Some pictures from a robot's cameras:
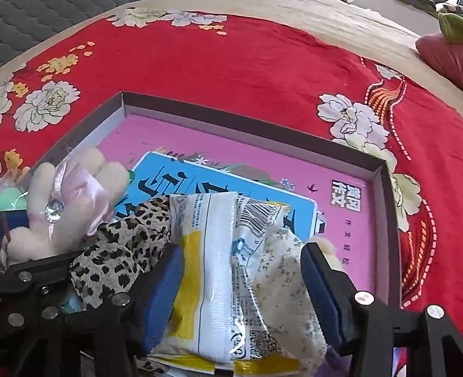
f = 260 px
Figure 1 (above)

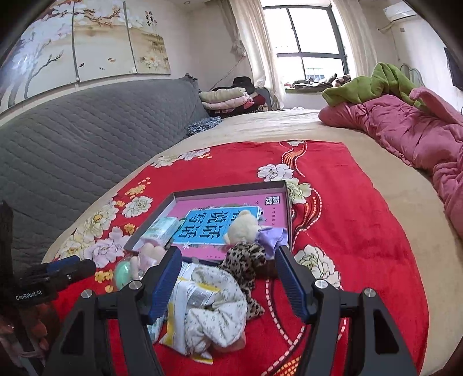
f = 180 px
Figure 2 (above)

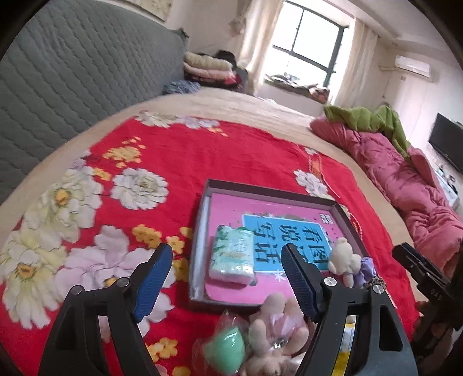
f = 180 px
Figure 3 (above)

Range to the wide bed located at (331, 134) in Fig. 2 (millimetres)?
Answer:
747 millimeters
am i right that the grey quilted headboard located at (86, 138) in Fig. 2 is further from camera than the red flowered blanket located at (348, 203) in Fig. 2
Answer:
yes
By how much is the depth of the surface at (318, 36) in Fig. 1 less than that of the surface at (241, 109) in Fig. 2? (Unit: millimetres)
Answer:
1327 millimeters
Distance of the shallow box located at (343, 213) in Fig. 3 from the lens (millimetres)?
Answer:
343 millimeters
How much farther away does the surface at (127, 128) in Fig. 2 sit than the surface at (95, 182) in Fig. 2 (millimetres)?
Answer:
232 millimeters
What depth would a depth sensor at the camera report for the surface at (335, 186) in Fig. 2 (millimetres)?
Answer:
374 millimeters
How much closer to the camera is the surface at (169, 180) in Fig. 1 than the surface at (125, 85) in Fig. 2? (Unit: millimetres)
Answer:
673 millimeters
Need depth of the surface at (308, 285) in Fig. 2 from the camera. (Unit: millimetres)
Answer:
71 millimeters
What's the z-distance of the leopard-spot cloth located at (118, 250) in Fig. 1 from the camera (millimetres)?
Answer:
122 millimeters
